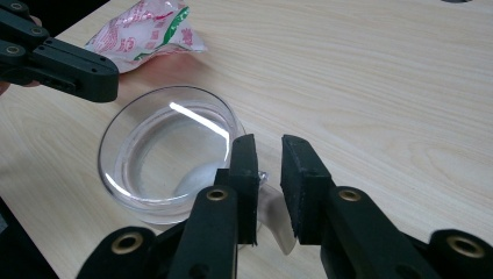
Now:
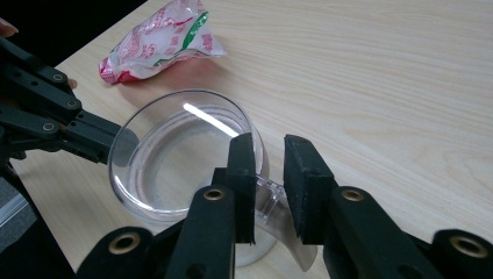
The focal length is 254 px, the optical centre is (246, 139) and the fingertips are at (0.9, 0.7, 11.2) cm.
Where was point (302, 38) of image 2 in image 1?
[281, 36]
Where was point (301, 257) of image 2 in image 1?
[283, 239]
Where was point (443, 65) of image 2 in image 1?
[409, 64]
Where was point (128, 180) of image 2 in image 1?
[115, 173]
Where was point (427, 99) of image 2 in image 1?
[394, 95]
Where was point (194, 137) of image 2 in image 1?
[177, 131]
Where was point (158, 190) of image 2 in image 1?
[143, 181]
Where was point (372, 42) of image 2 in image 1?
[346, 41]
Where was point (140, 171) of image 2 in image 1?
[126, 164]
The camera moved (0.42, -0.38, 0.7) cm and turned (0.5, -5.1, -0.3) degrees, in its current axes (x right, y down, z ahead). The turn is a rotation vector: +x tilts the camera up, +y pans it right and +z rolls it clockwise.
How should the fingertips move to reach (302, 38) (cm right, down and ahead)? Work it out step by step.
Match in image 1: (281, 36)
Lens distortion: small
Without the rotation = (281, 36) rotated by (-0.5, 5.1, 0.3) degrees = (305, 37)
Shift in x = 305 - 302 = 3 px, too small to triangulate
Depth by eye: about 32.8 cm
Right of the camera: about 7.4 cm
Down from the camera: about -13.1 cm
From the fingertips = (right, down, depth) - fingertips = (7.4, -13.1, 32.8) - (0.9, 0.7, 11.2) = (6.5, -13.8, 21.6) cm
If I closed now, would that point be between the fingertips? no
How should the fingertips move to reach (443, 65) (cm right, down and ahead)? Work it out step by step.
Match in image 1: (409, 64)
Lens distortion: small
Without the rotation = (409, 64) rotated by (-0.5, 5.1, 0.3) degrees = (443, 63)
Shift in y = 63 - 65 = -2 px, too small to triangulate
Depth by eye: about 25.1 cm
Right of the camera: about 19.8 cm
Down from the camera: about -7.4 cm
From the fingertips = (right, down, depth) - fingertips = (19.8, -7.4, 25.1) - (0.9, 0.7, 11.2) = (18.9, -8.1, 13.9) cm
If I closed now, would that point be between the fingertips? no
